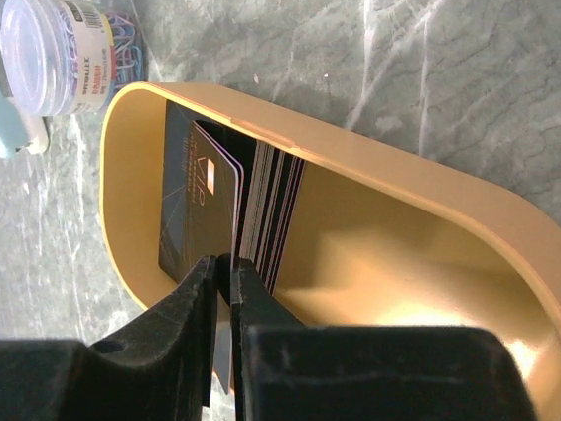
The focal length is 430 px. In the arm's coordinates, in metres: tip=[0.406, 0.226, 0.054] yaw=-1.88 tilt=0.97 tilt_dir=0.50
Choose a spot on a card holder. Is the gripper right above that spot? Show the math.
Card holder: pixel (421, 248)
Spot straight below the gripper: (285, 248)
Gap right in the picture ≈ 0.049 m
Gap up in the picture ≈ 0.009 m
Picture right, in the arm's axes = (cos(yaw), sin(yaw)) = (cos(-1.88), sin(-1.88)) = (-0.304, -0.953)
Picture up, in the arm's axes = (-sin(yaw), cos(yaw)) = (0.953, -0.304)
Move = gap right × picture right + gap up × picture up = 0.049 × (-0.304, -0.953) + 0.009 × (0.953, -0.304) = (-0.006, -0.049) m
Goal = tip + move = (0.406, 0.226) + (-0.006, -0.049) = (0.400, 0.177) m
Distance to move = √((-0.006)² + (-0.049)²) = 0.049 m
Lined up (within 0.02 m)? 0.049 ≥ 0.02, so no
